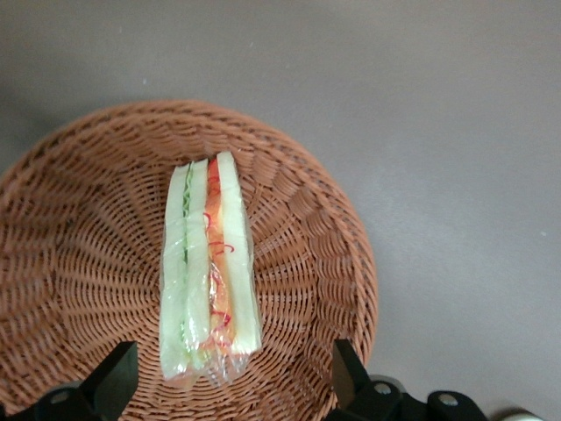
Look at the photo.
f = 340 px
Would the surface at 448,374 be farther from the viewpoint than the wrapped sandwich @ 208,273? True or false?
true
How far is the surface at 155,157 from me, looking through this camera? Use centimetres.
25.3cm
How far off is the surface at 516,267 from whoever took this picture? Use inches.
12.1in
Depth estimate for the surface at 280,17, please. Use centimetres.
27.7cm
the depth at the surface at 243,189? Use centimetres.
26.8cm
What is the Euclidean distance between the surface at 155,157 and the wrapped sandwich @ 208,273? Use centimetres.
10.1cm
